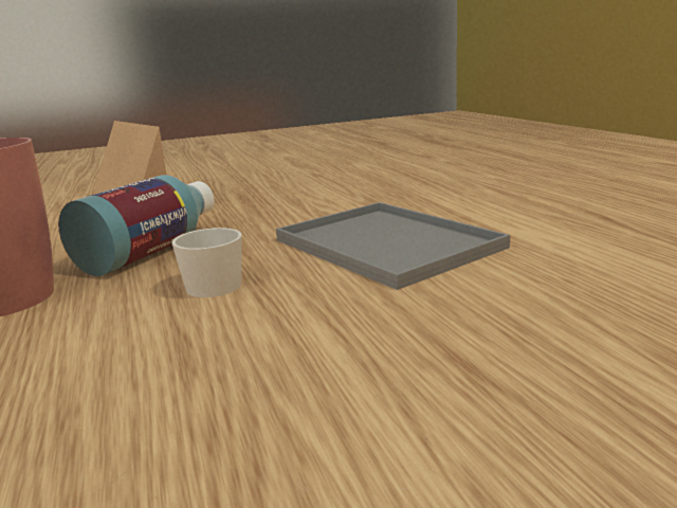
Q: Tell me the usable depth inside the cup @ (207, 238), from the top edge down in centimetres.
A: 3
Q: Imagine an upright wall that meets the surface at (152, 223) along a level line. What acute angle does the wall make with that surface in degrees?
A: 6
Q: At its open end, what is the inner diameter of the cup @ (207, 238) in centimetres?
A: 4
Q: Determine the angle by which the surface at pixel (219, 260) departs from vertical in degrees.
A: 6
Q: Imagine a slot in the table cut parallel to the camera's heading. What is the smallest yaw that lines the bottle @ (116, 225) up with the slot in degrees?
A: 29
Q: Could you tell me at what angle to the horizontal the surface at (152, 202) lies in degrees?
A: 54
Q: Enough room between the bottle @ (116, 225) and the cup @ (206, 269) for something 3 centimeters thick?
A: yes
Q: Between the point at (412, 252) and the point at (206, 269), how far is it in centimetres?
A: 16
